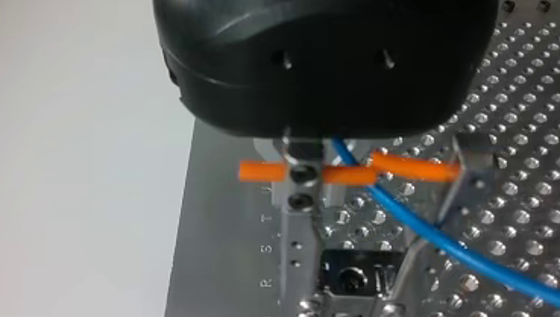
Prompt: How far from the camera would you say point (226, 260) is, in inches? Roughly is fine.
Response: 10 in

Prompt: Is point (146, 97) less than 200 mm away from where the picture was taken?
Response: No

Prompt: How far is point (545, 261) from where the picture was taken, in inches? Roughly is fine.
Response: 10 in

